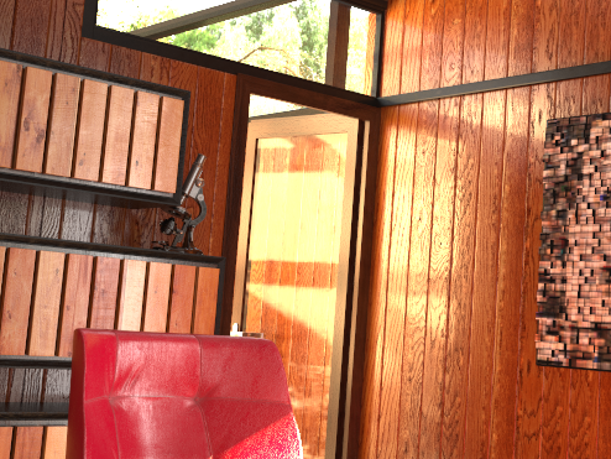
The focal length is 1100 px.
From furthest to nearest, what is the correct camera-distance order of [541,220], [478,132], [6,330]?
[478,132]
[541,220]
[6,330]

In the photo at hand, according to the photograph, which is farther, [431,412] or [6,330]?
[431,412]

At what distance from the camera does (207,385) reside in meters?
2.78

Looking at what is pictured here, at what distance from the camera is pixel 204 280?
12.1 feet

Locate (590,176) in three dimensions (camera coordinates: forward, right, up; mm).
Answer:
(3689, 974, 181)

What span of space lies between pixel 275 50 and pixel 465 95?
776 mm

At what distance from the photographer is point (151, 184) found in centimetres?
361

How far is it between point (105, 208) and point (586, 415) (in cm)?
178

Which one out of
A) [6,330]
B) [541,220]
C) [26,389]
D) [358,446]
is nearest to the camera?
[6,330]

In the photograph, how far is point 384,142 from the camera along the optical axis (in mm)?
4611

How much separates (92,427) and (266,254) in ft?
8.37

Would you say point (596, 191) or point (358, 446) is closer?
point (596, 191)

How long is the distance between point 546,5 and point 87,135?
1.75m

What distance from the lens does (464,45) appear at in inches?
169

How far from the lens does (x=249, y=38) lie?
4.25 metres

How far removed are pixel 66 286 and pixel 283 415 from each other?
973 millimetres

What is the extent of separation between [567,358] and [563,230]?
0.43 meters

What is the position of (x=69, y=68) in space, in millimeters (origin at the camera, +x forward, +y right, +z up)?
(3431, -727, 500)

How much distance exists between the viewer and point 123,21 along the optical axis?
12.8ft

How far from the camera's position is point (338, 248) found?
15.3 feet

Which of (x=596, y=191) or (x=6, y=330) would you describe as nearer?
(x=6, y=330)

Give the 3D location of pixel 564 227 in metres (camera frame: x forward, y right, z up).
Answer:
(3.75, 0.90, 0.01)

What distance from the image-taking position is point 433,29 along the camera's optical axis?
445 centimetres
